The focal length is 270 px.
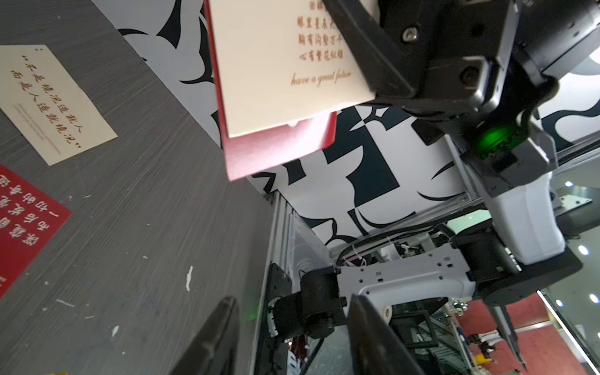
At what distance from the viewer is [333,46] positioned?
0.109 metres

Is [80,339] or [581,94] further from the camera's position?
[581,94]

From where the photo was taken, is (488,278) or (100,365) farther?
(488,278)

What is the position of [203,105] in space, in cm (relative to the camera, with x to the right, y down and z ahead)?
(-23.0, -18.5, 62.1)

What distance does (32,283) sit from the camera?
0.251 metres

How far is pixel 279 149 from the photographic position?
0.104 metres

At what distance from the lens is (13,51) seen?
30.0cm

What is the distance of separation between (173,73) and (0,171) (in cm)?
39.7

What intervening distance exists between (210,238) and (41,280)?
0.238 metres

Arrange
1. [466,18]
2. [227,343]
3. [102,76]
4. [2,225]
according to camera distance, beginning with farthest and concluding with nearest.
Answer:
[102,76]
[2,225]
[466,18]
[227,343]

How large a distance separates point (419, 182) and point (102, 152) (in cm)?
71.6

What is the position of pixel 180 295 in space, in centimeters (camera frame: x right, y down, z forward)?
(-16.6, 13.8, 38.4)

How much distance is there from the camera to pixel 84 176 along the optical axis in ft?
1.061

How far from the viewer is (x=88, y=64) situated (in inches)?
15.24

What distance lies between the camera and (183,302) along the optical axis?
38.3 centimetres

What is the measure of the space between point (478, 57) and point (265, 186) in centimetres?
67.1

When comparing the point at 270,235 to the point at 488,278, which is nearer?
the point at 488,278

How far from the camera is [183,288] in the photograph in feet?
1.285

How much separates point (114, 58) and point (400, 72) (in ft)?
1.679

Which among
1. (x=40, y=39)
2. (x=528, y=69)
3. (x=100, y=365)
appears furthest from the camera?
(x=40, y=39)

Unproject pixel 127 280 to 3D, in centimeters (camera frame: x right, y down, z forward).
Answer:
(-20.7, 10.2, 32.7)

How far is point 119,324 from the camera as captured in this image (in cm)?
30.3

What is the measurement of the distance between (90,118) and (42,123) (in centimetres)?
5.9
